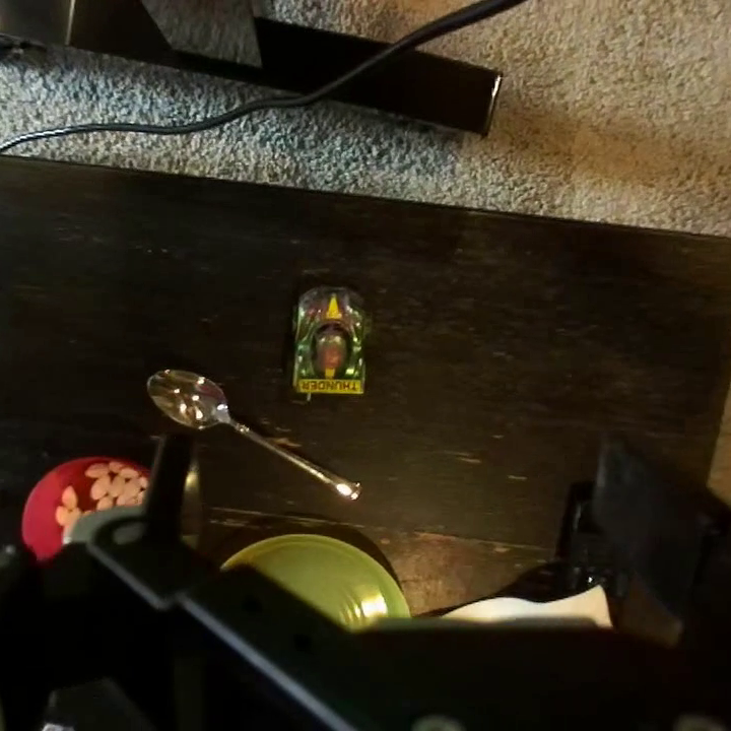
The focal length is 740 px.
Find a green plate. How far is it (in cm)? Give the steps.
Position in the image: (317, 565)
Edge pixels: (258, 542), (409, 615)
Apparent size = √((409 - 258)² + (615 - 542)²) = 168 px
Real size ≈ 13.9 cm
Distance = focal length · real size / apparent size = 740 · 13.9 / 168 = 61.2 cm
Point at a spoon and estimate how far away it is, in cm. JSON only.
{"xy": [186, 394], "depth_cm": 59.7}
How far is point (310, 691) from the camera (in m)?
0.076
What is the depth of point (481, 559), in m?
0.623
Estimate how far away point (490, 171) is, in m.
0.959
